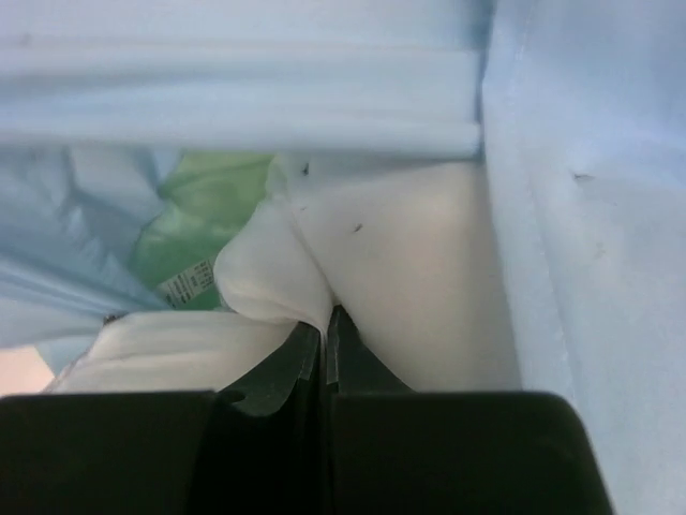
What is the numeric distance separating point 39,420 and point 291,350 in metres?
0.070

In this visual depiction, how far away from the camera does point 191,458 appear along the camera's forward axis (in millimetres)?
31

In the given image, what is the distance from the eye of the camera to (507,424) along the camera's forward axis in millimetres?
32

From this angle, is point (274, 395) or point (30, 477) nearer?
point (30, 477)

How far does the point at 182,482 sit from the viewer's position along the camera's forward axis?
0.030m

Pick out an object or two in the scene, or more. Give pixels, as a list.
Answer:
- printed label (191, 283)
- pillow (418, 280)

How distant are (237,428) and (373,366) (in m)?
0.054

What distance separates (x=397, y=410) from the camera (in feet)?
0.108

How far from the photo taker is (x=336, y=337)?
0.357 ft

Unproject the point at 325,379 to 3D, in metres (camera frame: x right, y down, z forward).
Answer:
(-0.004, 0.024, 0.087)

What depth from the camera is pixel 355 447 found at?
0.102 feet

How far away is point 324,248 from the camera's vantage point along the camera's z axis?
0.133 m

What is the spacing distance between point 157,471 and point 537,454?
28 millimetres

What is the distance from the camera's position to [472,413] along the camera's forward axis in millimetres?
33

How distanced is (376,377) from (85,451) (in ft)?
0.195

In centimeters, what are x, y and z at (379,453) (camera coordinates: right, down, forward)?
(0.3, 1.4, 3.1)

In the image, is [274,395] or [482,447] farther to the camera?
[274,395]

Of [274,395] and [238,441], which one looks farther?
[274,395]
